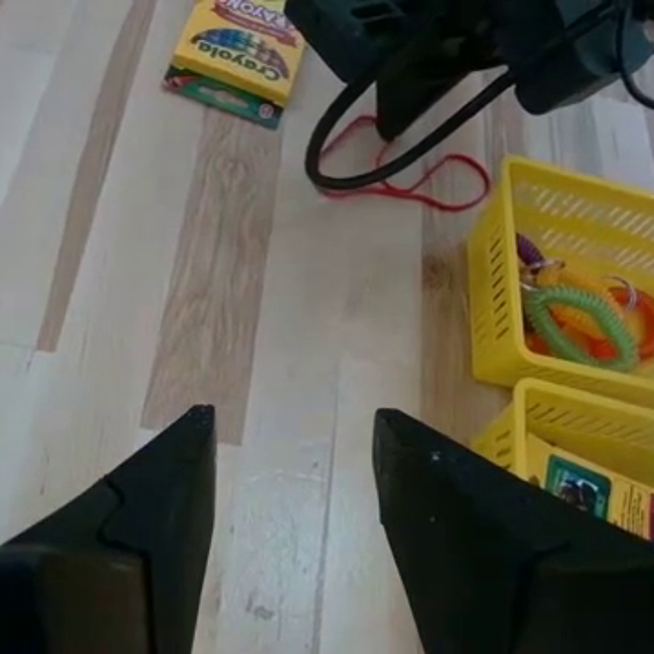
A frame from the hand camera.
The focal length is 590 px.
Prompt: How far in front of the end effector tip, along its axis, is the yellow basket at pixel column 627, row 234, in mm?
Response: 229 millimetres

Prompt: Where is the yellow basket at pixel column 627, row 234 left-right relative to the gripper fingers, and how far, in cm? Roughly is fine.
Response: 20 centimetres to the right

